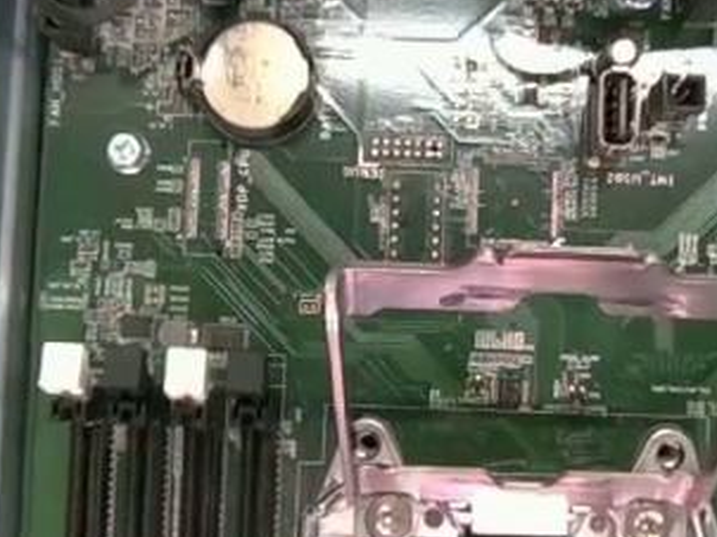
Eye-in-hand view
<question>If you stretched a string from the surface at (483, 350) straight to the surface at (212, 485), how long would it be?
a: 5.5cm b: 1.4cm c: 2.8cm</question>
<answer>a</answer>
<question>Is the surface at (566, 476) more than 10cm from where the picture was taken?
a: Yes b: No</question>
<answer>a</answer>
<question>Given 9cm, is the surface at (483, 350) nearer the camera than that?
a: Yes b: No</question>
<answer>b</answer>
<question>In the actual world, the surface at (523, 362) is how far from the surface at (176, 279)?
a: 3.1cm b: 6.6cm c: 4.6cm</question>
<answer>b</answer>
